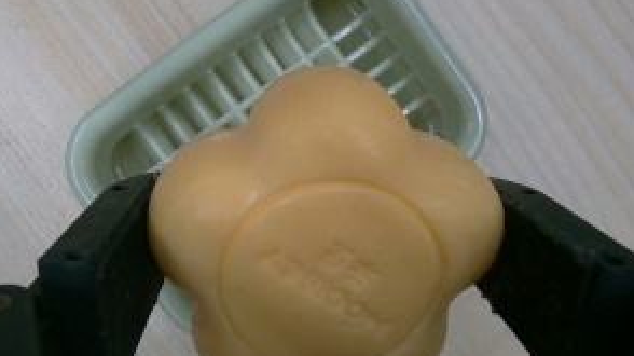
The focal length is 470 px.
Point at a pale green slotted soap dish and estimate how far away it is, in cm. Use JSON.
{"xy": [335, 14], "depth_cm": 16.3}
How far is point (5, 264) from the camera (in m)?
0.174
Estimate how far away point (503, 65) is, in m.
0.185
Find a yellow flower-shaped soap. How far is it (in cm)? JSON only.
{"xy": [324, 214], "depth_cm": 7.0}
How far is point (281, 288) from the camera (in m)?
0.071
